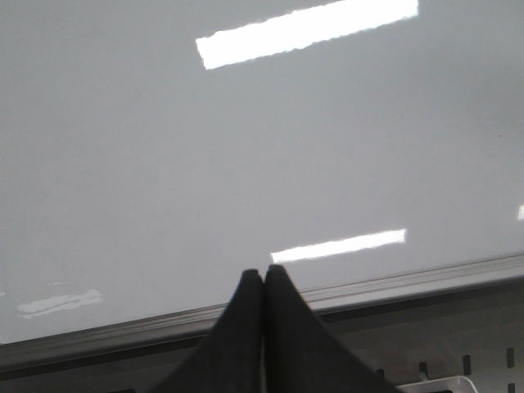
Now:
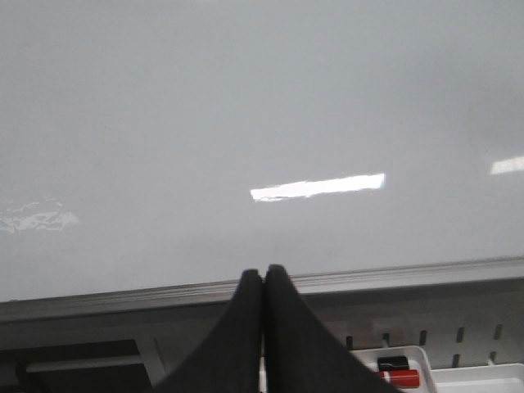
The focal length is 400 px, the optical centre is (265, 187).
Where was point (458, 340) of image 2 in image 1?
[509, 365]
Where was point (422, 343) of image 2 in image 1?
[467, 372]
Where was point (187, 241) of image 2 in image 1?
[183, 261]
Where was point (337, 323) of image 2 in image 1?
[363, 353]
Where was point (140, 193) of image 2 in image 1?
[132, 215]
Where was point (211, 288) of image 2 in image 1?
[212, 312]
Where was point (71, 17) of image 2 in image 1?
[64, 53]
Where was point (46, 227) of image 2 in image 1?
[35, 260]
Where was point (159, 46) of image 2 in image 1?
[148, 68]
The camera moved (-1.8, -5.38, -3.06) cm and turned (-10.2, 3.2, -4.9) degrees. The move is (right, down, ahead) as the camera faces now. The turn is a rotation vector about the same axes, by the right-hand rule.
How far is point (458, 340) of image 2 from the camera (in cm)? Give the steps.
Same point in image 1: (509, 365)
Lens distortion: small
Corrected for the turn = (509, 365) rotated by (10.2, -3.2, 4.9) degrees = (454, 298)
Disparity in y = 298 - 340 = -42 px
Pixels from centre = 298 - 187 = 111 px
Depth = (focal length * move down - pixels from centre * move ahead) / disparity = (400 * (-5.38) - 111 * (-3.06)) / (-42) = (-2152 - (-339.66)) / (-42) = -1812.34 / (-42) = 43.2 cm
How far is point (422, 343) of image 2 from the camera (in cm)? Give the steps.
Same point in image 1: (467, 372)
Lens distortion: small
Corrected for the turn = (467, 372) rotated by (10.2, -3.2, 4.9) degrees = (416, 302)
Disparity in y = 302 - 343 = -41 px
Pixels from centre = 302 - 187 = 115 px
Depth = (focal length * move down - pixels from centre * move ahead) / disparity = (400 * (-5.38) - 115 * (-3.06)) / (-41) = (-2152 - (-351.9)) / (-41) = -1800.1 / (-41) = 43.9 cm
